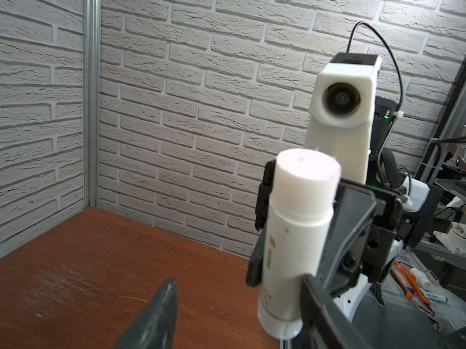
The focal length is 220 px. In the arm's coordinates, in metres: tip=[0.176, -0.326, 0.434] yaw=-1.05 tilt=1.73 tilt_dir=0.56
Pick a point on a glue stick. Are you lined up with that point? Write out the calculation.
Glue stick: at (306, 178)
Going straight down, the gripper lands at: (241, 282)
Error right in the picture ≈ 0.012 m
Error up in the picture ≈ -0.007 m (measured in the arm's xy plane; from this camera angle, the point appears above the landing spot)
Picture right, in the arm's axes = (cos(yaw), sin(yaw)) = (cos(-1.05), sin(-1.05)) = (0.498, -0.867)
Picture up, in the arm's axes = (-sin(yaw), cos(yaw)) = (0.867, 0.498)
Move = error right × picture right + error up × picture up = 0.012 × (0.498, -0.867) + (-0.007) × (0.867, 0.498) = (0.000, -0.014) m
Goal = tip + move = (0.176, -0.326) + (0.000, -0.014) = (0.176, -0.340) m
Length of the move = √(0.000² + (-0.014)²) = 0.014 m
Lined up (within 0.02 m)? 0.014 < 0.02, so yes
